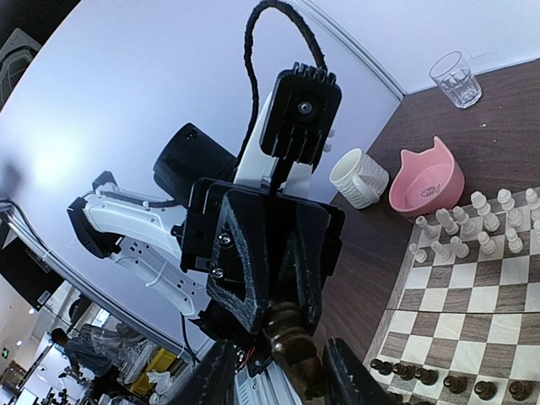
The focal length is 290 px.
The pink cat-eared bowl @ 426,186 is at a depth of 42.3 cm.
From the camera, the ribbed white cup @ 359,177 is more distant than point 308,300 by 40.7 cm.
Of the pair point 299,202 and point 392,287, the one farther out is point 392,287.
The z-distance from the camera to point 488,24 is 37.5 cm.
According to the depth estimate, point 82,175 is 62.3 cm from the camera.
